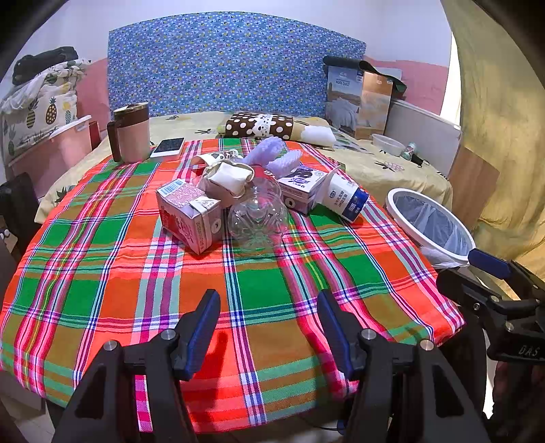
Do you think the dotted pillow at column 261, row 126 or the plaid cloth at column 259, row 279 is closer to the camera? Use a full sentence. Between the dotted pillow at column 261, row 126 and the plaid cloth at column 259, row 279, the one that comes first in depth is the plaid cloth.
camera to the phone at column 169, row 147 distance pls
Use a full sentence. The z-distance from the camera to the phone at column 169, row 147 is 428 millimetres.
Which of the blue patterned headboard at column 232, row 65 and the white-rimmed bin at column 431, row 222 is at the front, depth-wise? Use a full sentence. Between the blue patterned headboard at column 232, row 65 and the white-rimmed bin at column 431, row 222, the lens is nearest to the white-rimmed bin.
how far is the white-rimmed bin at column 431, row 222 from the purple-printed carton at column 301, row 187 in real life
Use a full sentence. The white-rimmed bin at column 431, row 222 lies at a distance from the purple-printed carton at column 301, row 187 of about 414 millimetres.
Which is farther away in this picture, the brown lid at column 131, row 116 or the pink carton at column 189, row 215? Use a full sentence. Comparing the pink carton at column 189, row 215 and the brown lid at column 131, row 116, the more distant object is the brown lid.
